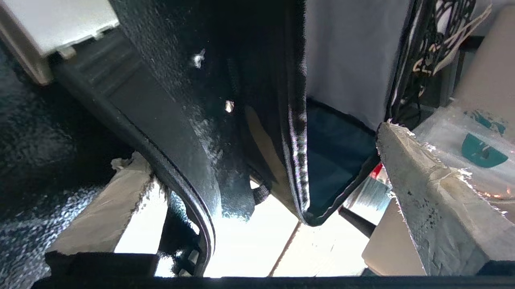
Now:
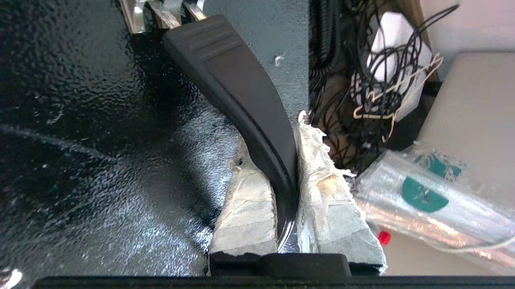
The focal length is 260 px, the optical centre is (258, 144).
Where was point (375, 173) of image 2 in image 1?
[432, 130]
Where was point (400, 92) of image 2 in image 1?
[449, 45]
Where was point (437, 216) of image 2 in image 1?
[493, 172]
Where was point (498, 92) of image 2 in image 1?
out of view
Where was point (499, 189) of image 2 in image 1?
out of view
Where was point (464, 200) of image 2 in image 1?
out of view
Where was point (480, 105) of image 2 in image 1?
out of view
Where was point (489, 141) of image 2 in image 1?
out of view
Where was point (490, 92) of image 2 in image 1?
out of view
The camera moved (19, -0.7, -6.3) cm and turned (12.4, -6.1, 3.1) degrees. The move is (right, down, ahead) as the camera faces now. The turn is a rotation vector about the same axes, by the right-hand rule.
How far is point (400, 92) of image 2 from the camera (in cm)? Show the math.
In image 1: (449, 45)
Lens distortion: small
Without the rotation = (449, 45) rotated by (-12.4, 6.1, -3.1) degrees = (477, 89)
Parallax in x = 477 - 400 = 77 px
Pixels from centre = 477 - 258 = 219 px
Depth = (focal length · move right - pixels from centre · move ahead) / parallax = (260 · 19 - 219 · (-6.3)) / 77 = (4940 - (-1379.7)) / 77 = 6319.7 / 77 = 82.1 cm
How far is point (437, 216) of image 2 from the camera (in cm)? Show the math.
In image 1: (493, 172)
Lens distortion: small
Without the rotation = (493, 172) rotated by (-12.4, 6.1, -3.1) degrees = (565, 222)
Parallax in x = 565 - 437 = 128 px
Pixels from centre = 565 - 258 = 307 px
Depth = (focal length · move right - pixels from centre · move ahead) / parallax = (260 · 19 - 307 · (-6.3)) / 128 = (4940 - (-1934.1)) / 128 = 6874.1 / 128 = 53.7 cm
